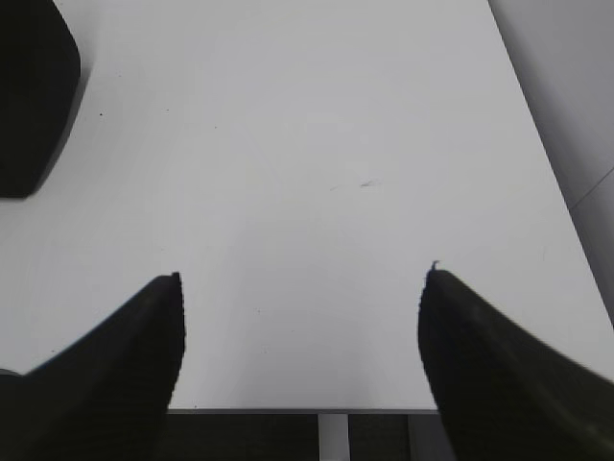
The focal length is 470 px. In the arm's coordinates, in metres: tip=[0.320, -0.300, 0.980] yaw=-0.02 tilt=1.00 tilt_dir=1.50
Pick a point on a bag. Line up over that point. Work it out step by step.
Bag: pixel (34, 95)
Where the gripper would land: (270, 436)
Gap right in the picture ≈ -0.187 m
Gap up in the picture ≈ 0.227 m
Picture right, in the arm's axes = (cos(yaw), sin(yaw)) = (cos(-0.02), sin(-0.02)) = (1.000, -0.020)
Picture up, in the arm's axes = (-sin(yaw), cos(yaw)) = (0.020, 1.000)
Move = gap right × picture right + gap up × picture up = -0.187 × (1.000, -0.020) + 0.227 × (0.020, 1.000) = (-0.182, 0.231) m
Goal = tip + move = (0.320, -0.300) + (-0.182, 0.231) = (0.138, -0.069) m
Distance to move = √((-0.182)² + 0.231²) = 0.294 m
Lined up already (within 0.02 m)? 0.294 ≥ 0.02, so no
